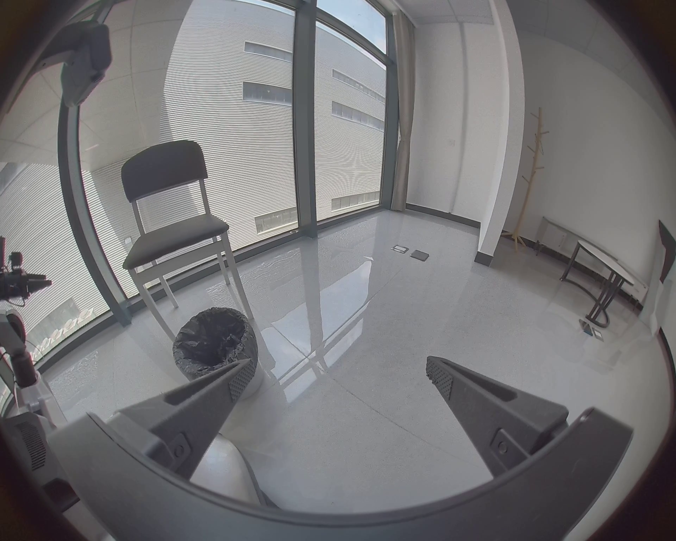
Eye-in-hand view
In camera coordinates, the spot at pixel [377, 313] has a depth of 82.7 centimeters.
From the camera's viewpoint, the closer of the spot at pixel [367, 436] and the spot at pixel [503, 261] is the spot at pixel [367, 436].
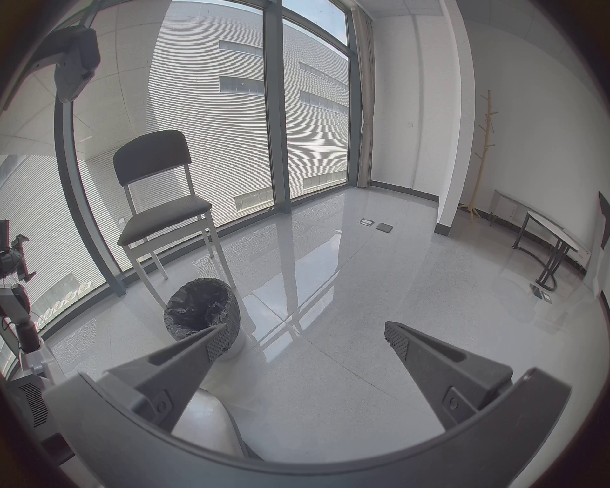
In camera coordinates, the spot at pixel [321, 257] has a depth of 99.2 centimeters.
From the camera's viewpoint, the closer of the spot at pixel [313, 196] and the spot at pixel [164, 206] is the spot at pixel [164, 206].
